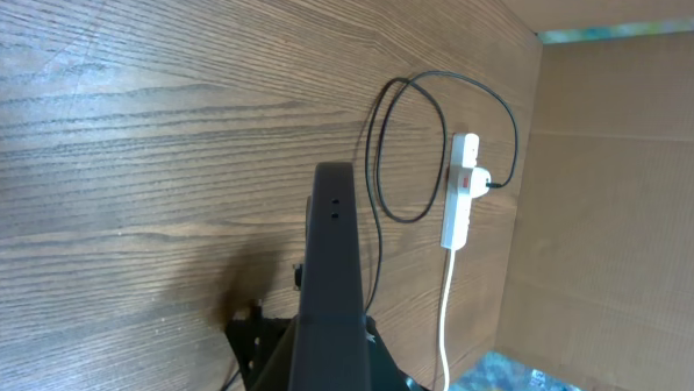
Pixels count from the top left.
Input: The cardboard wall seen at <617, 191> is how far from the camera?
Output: 84 cm.
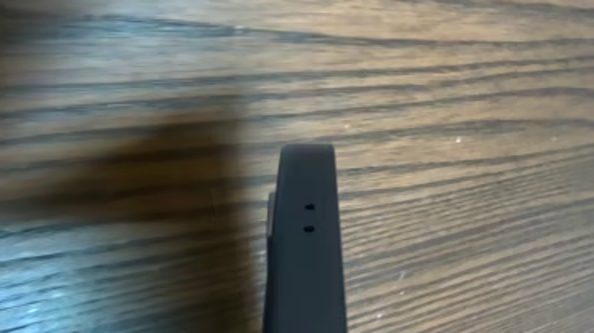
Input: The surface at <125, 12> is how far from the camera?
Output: 9 cm.
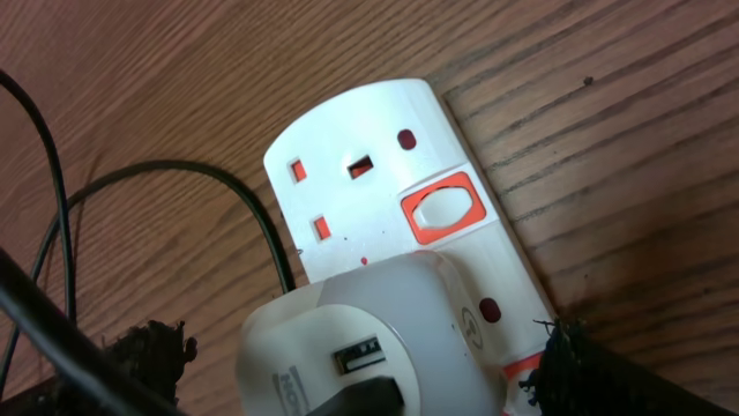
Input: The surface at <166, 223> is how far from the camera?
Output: 20 cm.
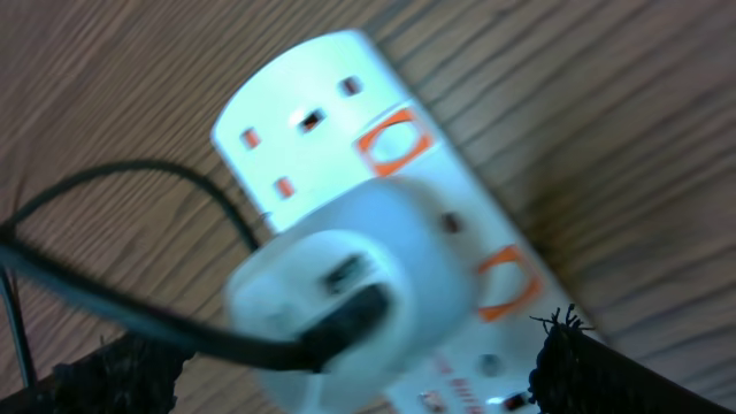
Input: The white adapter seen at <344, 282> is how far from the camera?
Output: 9 cm.
